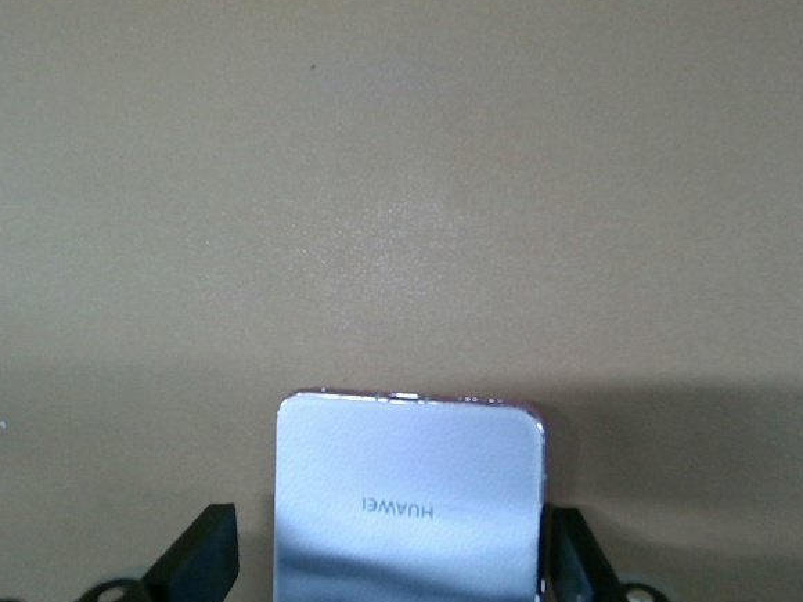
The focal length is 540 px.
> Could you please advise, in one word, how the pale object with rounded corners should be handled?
Gently.
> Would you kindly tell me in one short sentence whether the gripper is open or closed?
The gripper is open, with its fingers spread apart.
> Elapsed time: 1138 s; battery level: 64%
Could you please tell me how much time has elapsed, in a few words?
1138 s have elapsed.
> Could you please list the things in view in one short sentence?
A pale blue Huawei phone, two black gripper fingers and a plain brownish surface are in view.
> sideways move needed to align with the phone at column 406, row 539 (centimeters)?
right: 0.3 cm
